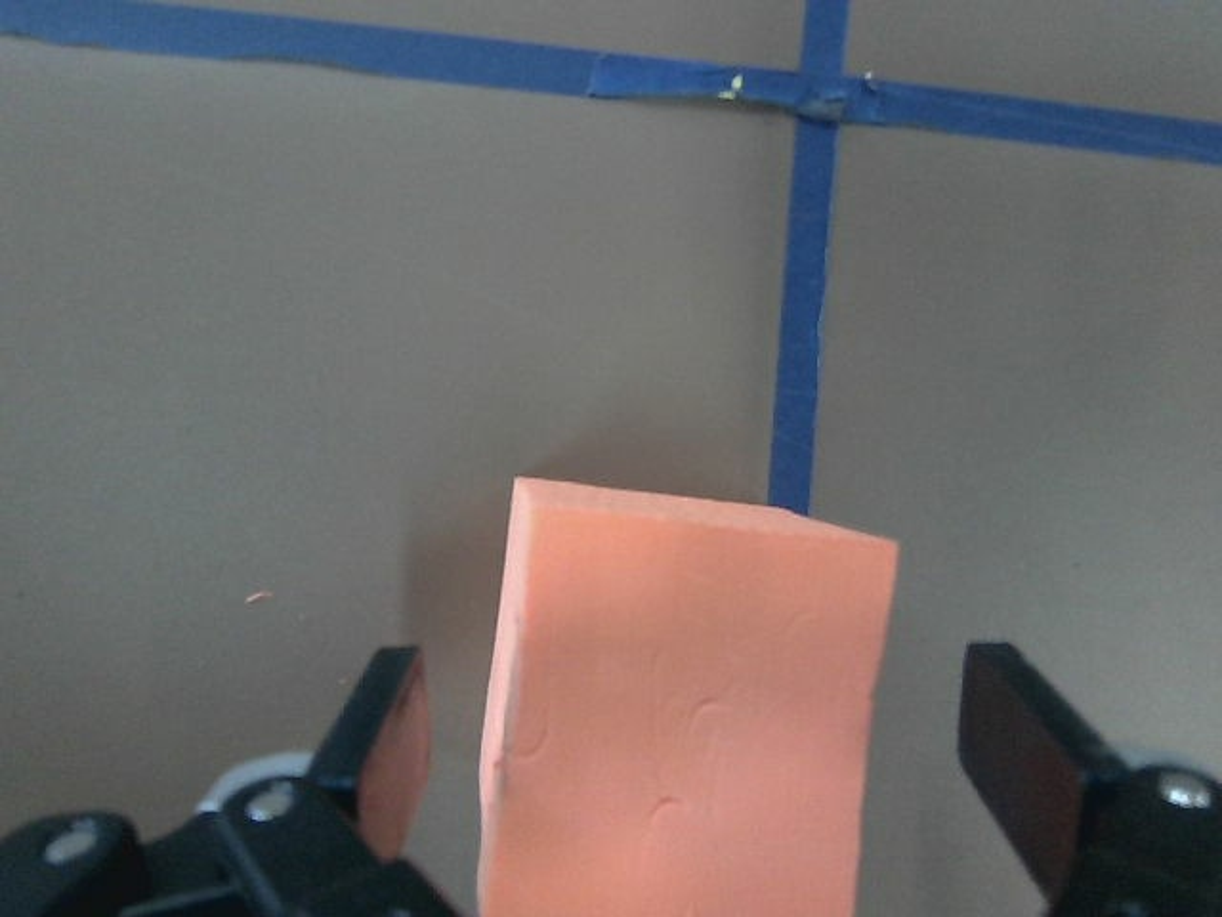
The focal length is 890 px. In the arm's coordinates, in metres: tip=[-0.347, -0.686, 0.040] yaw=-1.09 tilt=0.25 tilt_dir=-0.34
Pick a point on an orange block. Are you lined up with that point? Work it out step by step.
Orange block: at (690, 644)
Spot straight below the gripper: (690, 672)
Error right in the image ≈ -0.006 m
Error up in the image ≈ 0.012 m
Image right, in the arm's axes = (cos(yaw), sin(yaw)) = (cos(-1.09), sin(-1.09)) = (0.462, -0.887)
Image up, in the arm's axes = (-sin(yaw), cos(yaw)) = (0.887, 0.462)
Move = error right * image right + error up * image up = -0.006 * (0.462, -0.887) + 0.012 * (0.887, 0.462) = (0.008, 0.011) m
Target = tip + move = (-0.347, -0.686) + (0.008, 0.011) = (-0.339, -0.675) m
Distance to move = sqrt(0.008^2 + 0.011^2) = 0.014 m
Lined up (within 0.02 m)? 0.014 < 0.02, so yes
